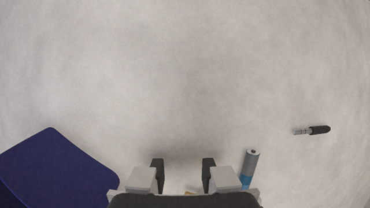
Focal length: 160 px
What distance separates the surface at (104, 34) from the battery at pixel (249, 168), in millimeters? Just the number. 177
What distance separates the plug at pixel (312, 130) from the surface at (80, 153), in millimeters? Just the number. 249
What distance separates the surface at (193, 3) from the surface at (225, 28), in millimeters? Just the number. 35
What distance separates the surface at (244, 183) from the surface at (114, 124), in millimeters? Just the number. 136
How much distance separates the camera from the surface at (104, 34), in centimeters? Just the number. 11.5
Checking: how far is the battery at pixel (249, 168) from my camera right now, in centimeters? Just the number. 13.4
